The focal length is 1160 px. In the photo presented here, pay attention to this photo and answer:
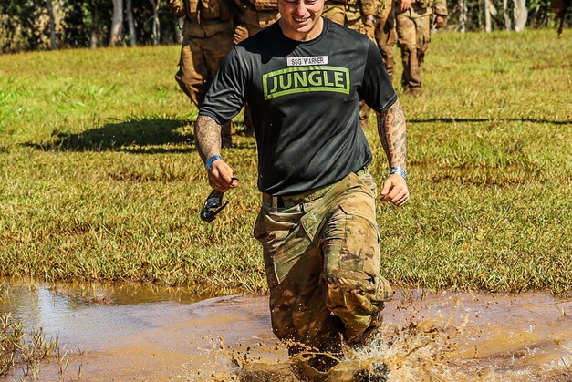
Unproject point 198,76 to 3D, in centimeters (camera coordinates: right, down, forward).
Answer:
(-94, -124, 1248)

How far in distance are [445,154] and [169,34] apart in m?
43.5

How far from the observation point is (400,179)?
491cm

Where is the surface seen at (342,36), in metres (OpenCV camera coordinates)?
(0.24, -0.66, 4.94)

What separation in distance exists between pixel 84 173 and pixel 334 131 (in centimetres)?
704

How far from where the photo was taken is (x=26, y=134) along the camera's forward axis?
14918mm

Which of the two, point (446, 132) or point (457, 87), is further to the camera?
point (457, 87)

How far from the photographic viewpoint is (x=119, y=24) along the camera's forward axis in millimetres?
45281

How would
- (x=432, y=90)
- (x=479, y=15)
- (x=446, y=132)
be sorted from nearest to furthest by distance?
(x=446, y=132), (x=432, y=90), (x=479, y=15)

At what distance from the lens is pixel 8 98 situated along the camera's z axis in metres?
18.9

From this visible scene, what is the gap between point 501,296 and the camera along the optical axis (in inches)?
276

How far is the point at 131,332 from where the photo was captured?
6686 millimetres

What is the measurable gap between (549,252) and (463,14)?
4115cm

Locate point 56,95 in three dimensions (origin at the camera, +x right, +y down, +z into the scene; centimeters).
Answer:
(-391, -163, 1980)

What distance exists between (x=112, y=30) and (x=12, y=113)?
29283mm

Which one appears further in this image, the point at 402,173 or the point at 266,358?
the point at 266,358

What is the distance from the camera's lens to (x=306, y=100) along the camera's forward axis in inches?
192

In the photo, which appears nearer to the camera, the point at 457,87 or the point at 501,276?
the point at 501,276

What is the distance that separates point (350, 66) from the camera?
4.92 meters

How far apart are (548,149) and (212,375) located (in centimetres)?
668

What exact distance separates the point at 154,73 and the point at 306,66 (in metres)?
20.1

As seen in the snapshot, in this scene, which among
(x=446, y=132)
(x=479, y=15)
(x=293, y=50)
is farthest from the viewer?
(x=479, y=15)

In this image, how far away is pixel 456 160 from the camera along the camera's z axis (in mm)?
11300
